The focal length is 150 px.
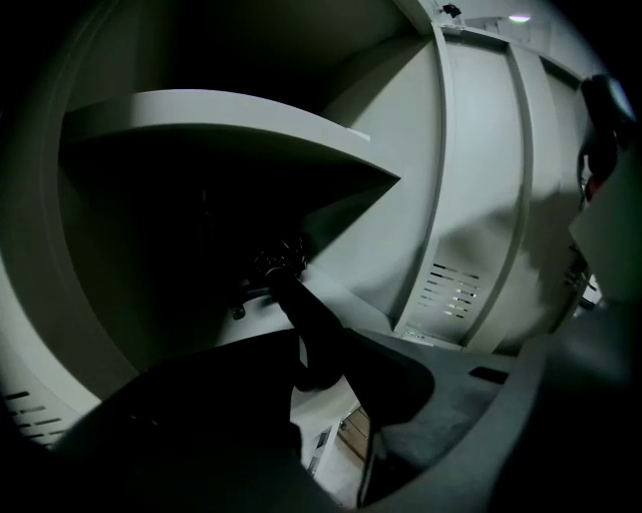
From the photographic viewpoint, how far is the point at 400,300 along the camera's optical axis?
0.188m

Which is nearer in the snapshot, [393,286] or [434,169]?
[434,169]

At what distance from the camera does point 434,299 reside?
0.158m

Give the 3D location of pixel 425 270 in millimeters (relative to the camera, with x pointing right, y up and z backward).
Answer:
(114, -15, -146)

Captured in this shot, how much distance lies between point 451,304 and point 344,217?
201mm

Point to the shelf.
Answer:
(232, 116)

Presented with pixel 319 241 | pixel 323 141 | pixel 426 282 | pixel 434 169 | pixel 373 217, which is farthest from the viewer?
pixel 319 241

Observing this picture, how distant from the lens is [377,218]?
20.0 cm

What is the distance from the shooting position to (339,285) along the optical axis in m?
0.287

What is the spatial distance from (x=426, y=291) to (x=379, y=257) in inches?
3.04

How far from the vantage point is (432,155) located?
0.124 metres

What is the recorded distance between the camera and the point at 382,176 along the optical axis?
0.594 feet

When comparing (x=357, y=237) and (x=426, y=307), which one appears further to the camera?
(x=357, y=237)

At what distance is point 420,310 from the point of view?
171 millimetres

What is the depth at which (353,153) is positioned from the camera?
111mm

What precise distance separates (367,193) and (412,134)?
3.86 inches

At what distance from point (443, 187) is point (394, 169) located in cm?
5.9

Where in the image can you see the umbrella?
(298, 307)

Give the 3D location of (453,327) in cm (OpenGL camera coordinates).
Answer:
(16.9, -9.0, -14.6)
